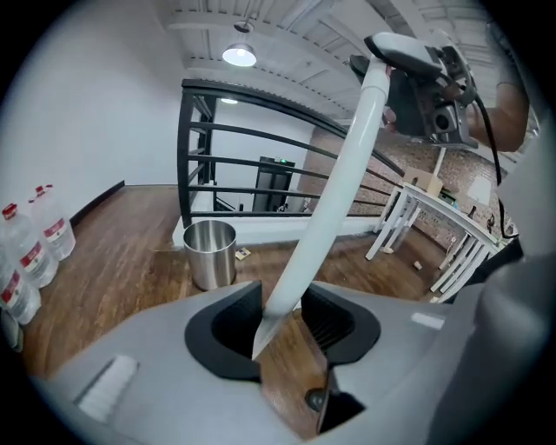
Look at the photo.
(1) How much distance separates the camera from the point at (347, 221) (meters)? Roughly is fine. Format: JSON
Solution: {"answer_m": 1.5}
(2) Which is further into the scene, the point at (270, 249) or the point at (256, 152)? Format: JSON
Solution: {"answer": "point at (256, 152)"}
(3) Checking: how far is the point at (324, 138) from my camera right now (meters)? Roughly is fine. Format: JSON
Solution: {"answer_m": 5.1}
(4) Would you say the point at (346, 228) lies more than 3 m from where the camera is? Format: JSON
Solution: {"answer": false}
